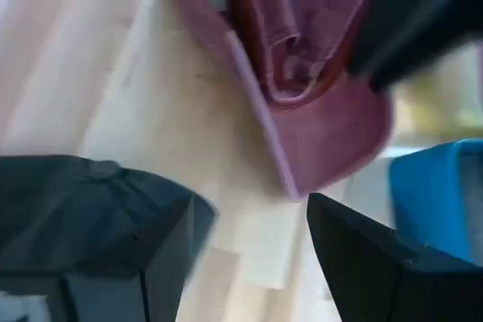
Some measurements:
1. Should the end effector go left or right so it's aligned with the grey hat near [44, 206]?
Left
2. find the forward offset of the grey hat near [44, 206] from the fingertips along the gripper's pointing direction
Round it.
Approximately 3 centimeters
